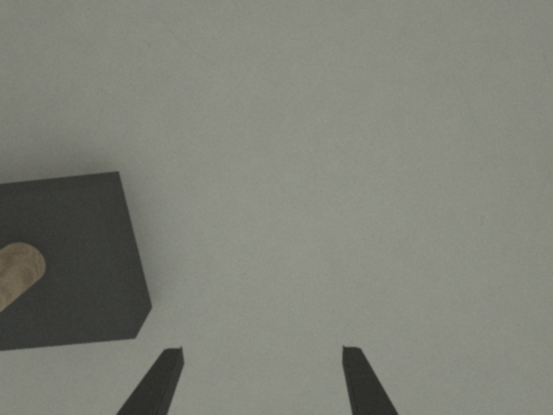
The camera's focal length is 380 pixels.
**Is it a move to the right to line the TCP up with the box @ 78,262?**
No.

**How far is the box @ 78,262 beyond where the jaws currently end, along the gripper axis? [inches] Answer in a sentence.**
For the fingertips to be even with the box @ 78,262, the arm must advance 3.4 in.

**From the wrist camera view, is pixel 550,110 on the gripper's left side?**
No.

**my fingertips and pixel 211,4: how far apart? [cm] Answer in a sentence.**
From the fingertips, the distance to pixel 211,4 comes to 19.3 cm.

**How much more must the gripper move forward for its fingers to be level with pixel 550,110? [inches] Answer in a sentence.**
In the pointing direction, the distance still to close between the jaws and pixel 550,110 is 5.3 in.

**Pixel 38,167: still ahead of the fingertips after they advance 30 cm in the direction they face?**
No.

